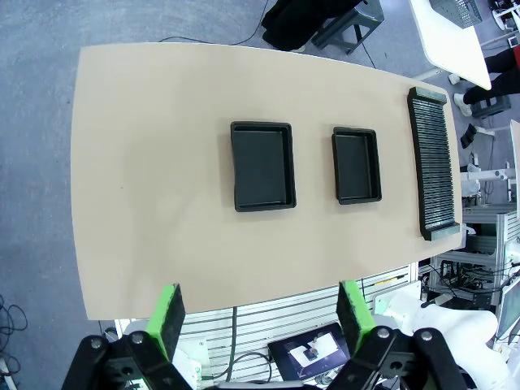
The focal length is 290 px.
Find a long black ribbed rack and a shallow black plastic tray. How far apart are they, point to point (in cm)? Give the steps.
Long black ribbed rack: at (425, 103), depth: about 81.8 cm
Shallow black plastic tray: at (262, 144), depth: about 64.6 cm
Difference in the image plane: about 56.7 cm
Depth difference = 81.8 - 64.6 = 17.2 cm
Total distance = sqrt(difference in the image plane^2 + depth difference^2) = sqrt(56.7^2 + 17.2^2) = 59.3 cm
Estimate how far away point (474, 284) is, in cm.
188.9
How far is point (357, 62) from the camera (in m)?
1.891
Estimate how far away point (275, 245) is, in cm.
65.7
